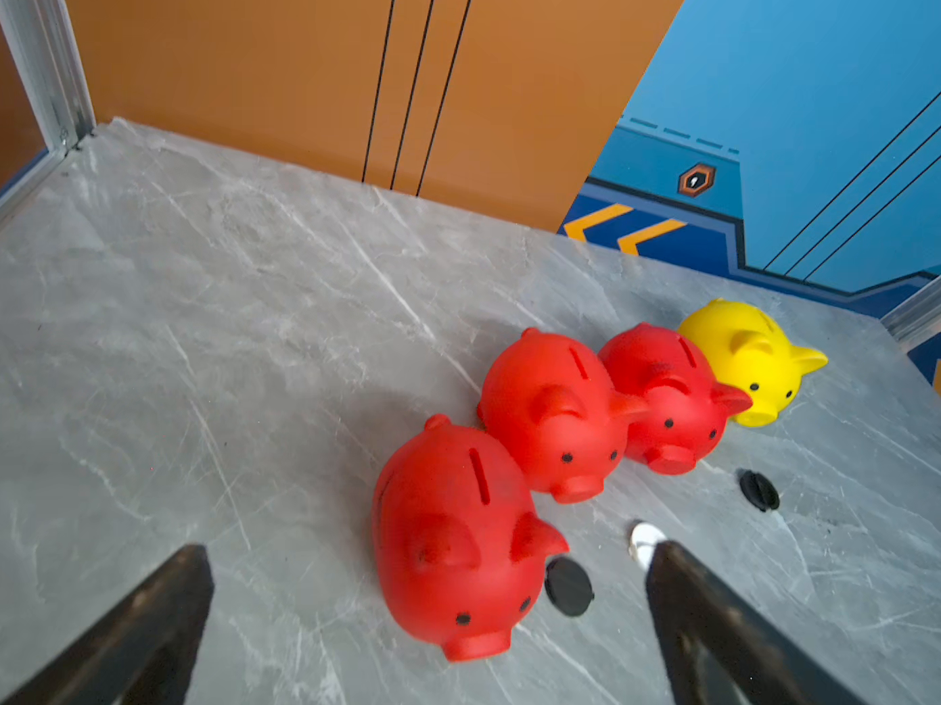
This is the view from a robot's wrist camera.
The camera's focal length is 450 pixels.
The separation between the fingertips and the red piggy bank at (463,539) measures 15 cm.
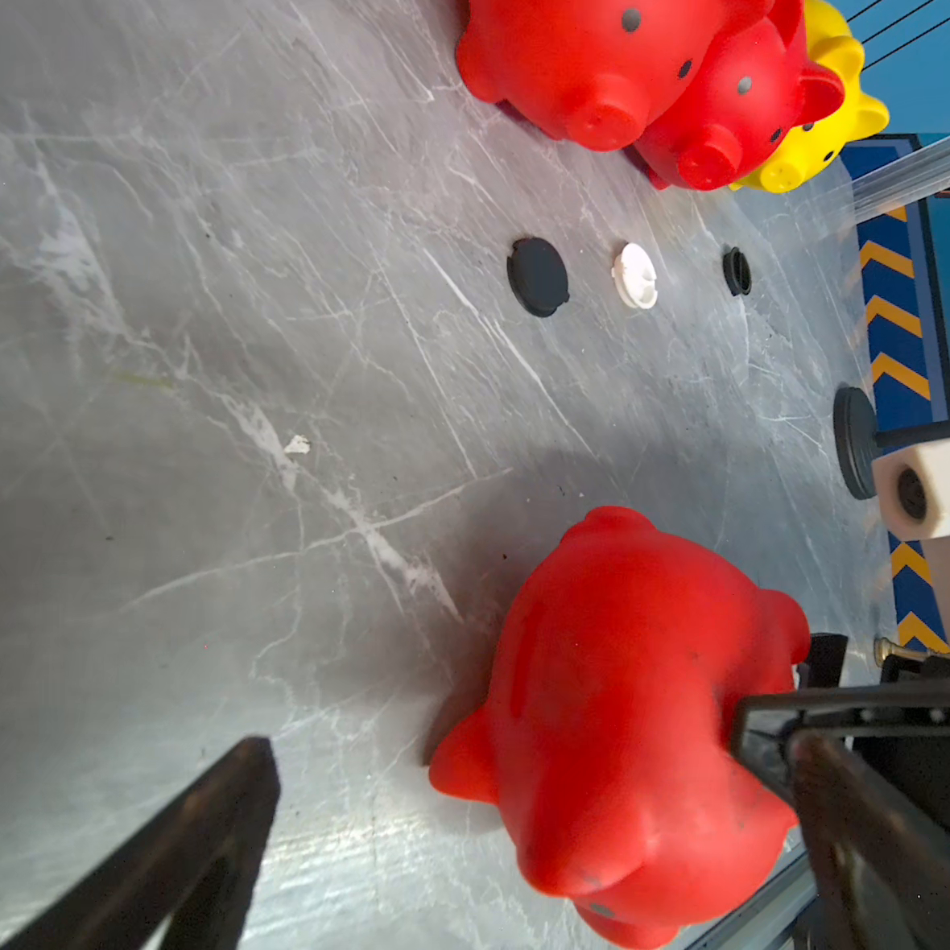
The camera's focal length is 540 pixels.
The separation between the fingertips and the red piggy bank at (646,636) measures 7 cm.
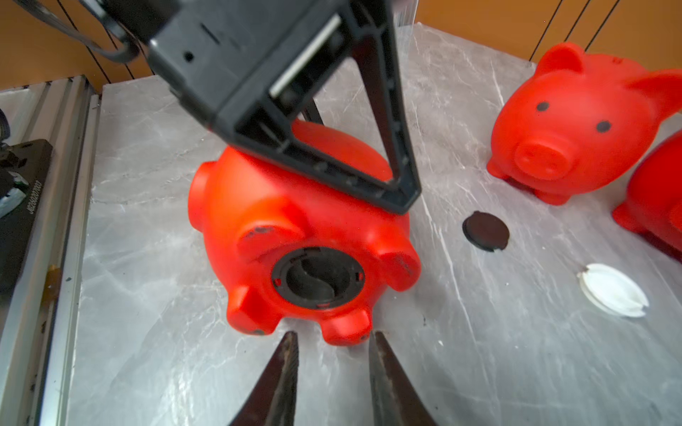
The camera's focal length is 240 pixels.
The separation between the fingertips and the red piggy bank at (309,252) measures 4 cm.
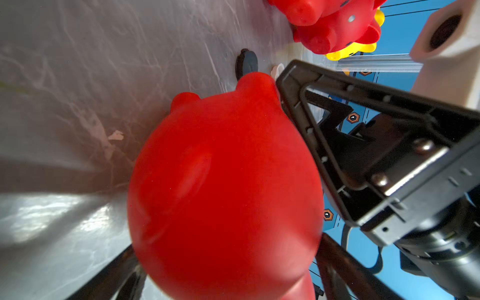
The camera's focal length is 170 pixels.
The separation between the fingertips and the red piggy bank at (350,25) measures 26 cm.
